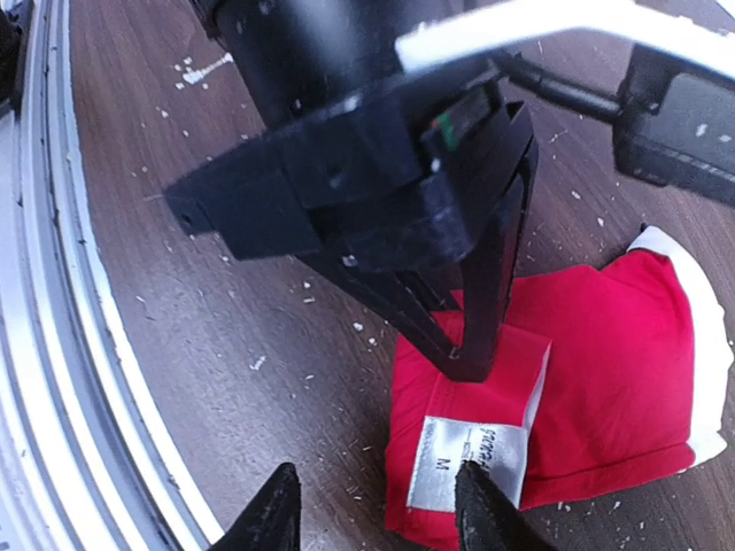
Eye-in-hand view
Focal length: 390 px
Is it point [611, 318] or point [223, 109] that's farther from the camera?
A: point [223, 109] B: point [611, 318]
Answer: A
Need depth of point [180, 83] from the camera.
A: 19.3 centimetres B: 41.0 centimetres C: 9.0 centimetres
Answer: A
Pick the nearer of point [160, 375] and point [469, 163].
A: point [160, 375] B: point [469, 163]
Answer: B
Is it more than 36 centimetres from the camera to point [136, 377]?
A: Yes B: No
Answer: B
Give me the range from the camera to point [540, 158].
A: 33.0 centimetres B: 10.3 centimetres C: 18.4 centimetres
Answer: C
